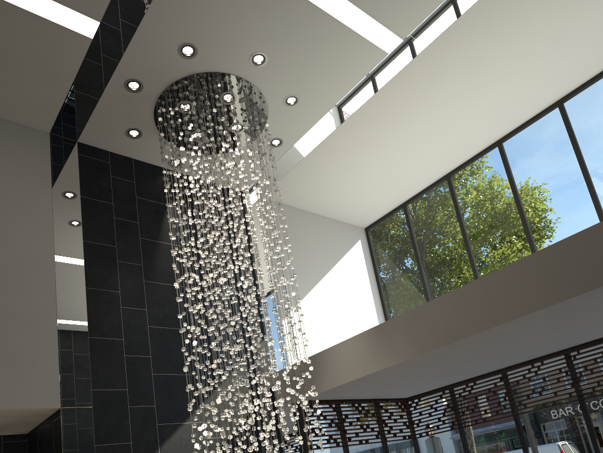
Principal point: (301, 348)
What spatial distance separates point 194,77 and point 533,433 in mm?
5890

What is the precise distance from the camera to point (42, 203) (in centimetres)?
538

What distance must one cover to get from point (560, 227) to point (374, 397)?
3.37 meters

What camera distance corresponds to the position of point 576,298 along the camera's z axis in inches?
166

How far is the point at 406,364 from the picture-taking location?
18.4 ft

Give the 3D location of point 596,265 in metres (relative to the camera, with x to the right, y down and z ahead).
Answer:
(2.35, -0.66, 4.05)

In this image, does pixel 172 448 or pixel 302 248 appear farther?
pixel 302 248

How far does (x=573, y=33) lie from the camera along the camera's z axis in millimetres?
5583

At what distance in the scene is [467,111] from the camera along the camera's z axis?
652 cm

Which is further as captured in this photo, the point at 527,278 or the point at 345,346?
the point at 345,346

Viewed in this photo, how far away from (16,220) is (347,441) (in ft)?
15.6

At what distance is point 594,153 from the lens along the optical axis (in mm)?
6274

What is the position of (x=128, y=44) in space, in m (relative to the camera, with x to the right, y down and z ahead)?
(-1.64, -2.87, 4.80)

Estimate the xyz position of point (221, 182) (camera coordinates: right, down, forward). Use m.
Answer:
(-1.12, -2.32, 7.10)

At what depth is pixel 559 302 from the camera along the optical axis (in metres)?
4.25

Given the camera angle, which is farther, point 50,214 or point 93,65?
point 50,214

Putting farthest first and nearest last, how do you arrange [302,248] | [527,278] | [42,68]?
[302,248]
[42,68]
[527,278]

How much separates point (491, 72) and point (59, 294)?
5.46m

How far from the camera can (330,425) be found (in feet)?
22.7

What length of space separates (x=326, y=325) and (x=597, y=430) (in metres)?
3.78

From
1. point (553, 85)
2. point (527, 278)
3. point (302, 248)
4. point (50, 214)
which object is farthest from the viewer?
point (302, 248)

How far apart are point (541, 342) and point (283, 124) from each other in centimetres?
398

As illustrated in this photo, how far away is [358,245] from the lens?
8814 mm
